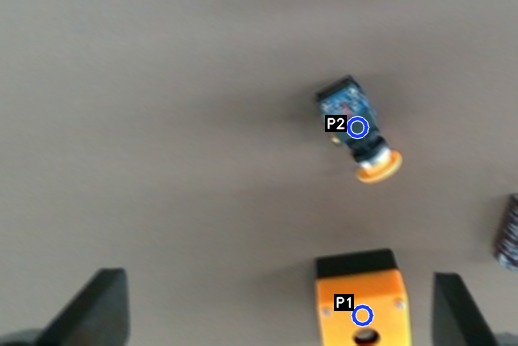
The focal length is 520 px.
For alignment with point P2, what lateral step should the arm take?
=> right 4.2 cm
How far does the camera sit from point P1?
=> 41.9 cm
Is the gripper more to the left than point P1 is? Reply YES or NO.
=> YES
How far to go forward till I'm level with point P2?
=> 24.2 cm
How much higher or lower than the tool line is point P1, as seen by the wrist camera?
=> down 14.6 cm
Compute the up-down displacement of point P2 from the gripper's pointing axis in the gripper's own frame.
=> up 0.8 cm
